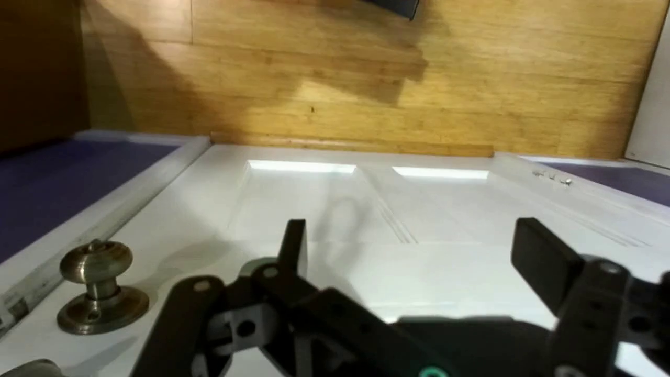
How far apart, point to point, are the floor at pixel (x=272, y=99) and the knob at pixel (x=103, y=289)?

36.9in

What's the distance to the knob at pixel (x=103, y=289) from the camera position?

12.7in

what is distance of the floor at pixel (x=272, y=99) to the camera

46.7in

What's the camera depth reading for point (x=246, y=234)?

22.0in

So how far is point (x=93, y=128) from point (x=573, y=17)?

60.7in

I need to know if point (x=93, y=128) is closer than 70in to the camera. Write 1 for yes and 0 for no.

1

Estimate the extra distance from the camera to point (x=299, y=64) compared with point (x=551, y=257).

40.8in

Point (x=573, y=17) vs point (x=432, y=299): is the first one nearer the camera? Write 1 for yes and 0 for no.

0

